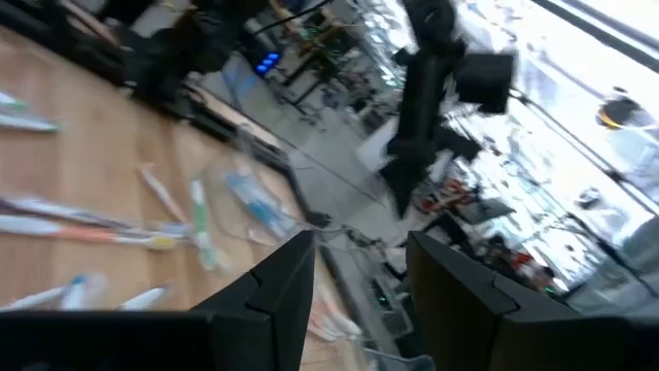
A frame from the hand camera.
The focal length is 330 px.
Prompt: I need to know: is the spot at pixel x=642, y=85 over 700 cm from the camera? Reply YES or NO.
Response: NO

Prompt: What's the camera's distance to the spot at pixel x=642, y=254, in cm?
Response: 364.8 cm

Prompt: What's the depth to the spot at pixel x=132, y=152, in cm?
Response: 45.6 cm

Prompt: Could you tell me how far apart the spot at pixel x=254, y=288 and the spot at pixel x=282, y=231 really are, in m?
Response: 0.577 m

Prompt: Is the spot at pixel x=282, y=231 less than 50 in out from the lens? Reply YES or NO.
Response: YES

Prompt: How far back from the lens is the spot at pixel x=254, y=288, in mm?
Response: 67 mm

